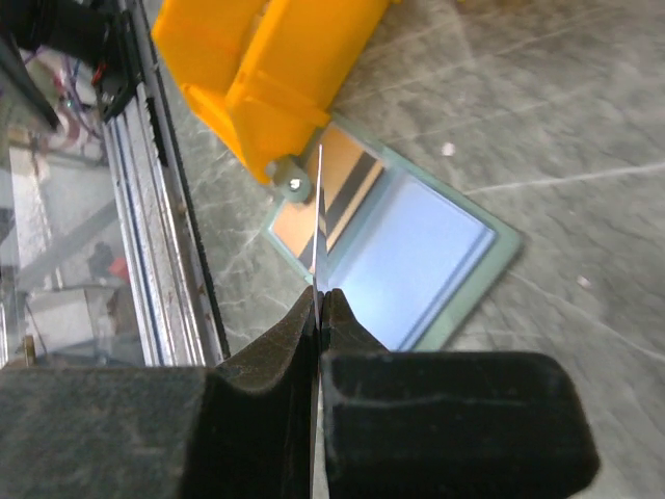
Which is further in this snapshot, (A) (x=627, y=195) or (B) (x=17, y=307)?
(B) (x=17, y=307)

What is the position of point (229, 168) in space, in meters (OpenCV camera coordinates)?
(-0.094, -0.066, 0.346)

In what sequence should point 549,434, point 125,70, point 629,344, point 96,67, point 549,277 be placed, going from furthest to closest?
1. point 96,67
2. point 125,70
3. point 549,277
4. point 629,344
5. point 549,434

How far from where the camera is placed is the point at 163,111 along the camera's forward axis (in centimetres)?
42.7

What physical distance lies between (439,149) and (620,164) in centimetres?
8.9

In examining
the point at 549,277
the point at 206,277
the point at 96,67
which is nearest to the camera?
the point at 549,277

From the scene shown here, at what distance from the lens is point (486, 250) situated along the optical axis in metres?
0.212

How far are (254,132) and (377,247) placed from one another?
10.2 centimetres

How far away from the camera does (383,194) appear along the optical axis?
24.5cm

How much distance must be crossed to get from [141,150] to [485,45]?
1.186ft

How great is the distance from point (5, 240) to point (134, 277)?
489 millimetres

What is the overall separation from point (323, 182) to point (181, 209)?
18.7 centimetres

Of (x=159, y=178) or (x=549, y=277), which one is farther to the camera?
(x=159, y=178)

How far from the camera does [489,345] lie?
0.691 feet

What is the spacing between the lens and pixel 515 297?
0.672 ft

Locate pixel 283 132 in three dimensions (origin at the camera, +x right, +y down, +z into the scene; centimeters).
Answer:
(-3.7, -7.3, 26.3)

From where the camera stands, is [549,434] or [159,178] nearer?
[549,434]

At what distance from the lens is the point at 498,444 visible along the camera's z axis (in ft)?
0.102

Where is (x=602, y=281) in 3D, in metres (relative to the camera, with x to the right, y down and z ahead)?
(0.119, 0.016, 0.183)

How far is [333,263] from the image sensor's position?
0.864ft

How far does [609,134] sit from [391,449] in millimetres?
206

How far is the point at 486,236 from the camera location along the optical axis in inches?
8.26

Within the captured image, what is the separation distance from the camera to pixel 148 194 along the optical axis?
421mm
